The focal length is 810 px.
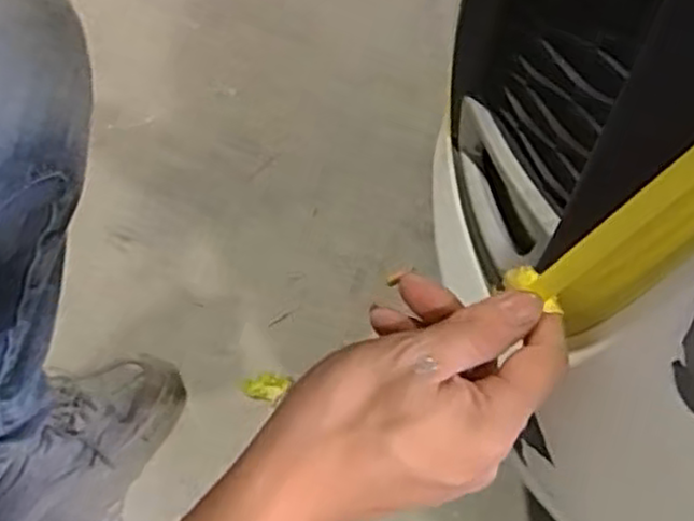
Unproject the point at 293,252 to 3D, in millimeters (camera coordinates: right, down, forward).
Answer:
(-59, -10, 975)

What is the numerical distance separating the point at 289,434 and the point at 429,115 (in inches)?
36.02

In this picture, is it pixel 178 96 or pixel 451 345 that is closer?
pixel 451 345

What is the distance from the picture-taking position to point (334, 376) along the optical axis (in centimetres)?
30.6

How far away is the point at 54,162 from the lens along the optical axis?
503mm

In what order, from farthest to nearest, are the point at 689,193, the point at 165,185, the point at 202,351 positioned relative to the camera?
1. the point at 165,185
2. the point at 202,351
3. the point at 689,193

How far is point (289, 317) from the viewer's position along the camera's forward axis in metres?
0.905

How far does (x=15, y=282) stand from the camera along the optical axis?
564 millimetres

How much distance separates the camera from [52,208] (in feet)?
1.757

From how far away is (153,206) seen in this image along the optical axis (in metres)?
1.040

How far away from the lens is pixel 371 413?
11.64 inches

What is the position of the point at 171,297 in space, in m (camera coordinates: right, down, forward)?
(-0.187, 0.040, 0.933)

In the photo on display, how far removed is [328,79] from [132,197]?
35.3 cm

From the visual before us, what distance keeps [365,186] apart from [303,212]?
0.086 meters

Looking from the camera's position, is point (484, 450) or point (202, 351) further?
point (202, 351)

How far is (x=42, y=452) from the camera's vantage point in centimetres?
68.8

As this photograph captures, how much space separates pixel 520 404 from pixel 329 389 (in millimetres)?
74

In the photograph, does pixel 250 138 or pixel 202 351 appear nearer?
pixel 202 351

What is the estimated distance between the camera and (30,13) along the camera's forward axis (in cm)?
48.0

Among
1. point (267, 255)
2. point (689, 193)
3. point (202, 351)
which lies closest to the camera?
point (689, 193)

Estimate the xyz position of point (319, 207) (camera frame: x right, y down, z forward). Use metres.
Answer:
(-0.031, -0.067, 1.023)

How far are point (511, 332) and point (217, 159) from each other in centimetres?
83.1

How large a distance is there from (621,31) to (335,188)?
76.1 cm
